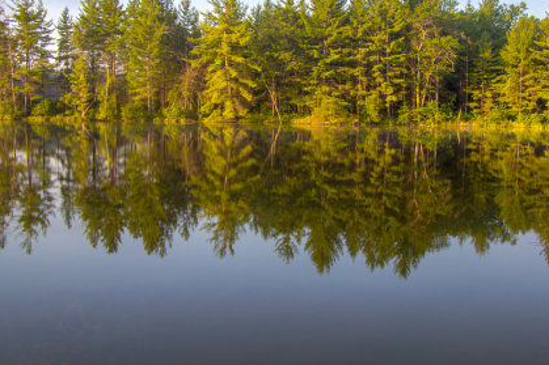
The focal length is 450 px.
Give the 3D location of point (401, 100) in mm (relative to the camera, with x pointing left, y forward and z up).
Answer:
(-12895, 45099, 8359)

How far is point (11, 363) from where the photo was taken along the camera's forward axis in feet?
10.8

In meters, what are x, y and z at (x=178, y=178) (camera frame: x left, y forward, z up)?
(2.28, 11.11, 0.10)

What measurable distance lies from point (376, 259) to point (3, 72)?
50.4 metres

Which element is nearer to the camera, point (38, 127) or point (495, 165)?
point (495, 165)

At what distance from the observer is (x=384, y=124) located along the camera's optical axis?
41238 mm

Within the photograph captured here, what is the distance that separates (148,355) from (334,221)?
4180mm

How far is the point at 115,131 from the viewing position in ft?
96.8

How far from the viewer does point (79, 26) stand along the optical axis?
47.1m

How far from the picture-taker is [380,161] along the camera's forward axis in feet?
48.0

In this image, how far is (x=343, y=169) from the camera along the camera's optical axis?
41.9ft

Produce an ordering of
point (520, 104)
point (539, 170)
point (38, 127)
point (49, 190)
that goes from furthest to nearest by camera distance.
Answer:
point (520, 104), point (38, 127), point (539, 170), point (49, 190)

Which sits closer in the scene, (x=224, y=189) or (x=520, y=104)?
(x=224, y=189)

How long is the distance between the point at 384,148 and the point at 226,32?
27.7 m

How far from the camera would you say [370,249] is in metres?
5.74

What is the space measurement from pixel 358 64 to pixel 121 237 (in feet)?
130

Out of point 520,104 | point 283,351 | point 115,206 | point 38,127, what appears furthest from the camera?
point 520,104

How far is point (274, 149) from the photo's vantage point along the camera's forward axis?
60.4 ft

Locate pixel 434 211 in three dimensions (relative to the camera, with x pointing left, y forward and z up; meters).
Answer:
(-2.82, 7.82, -0.51)

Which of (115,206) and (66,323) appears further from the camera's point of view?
(115,206)

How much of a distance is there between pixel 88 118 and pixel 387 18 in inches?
1202

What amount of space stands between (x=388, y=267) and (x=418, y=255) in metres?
0.64

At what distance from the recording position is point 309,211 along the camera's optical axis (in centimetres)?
771
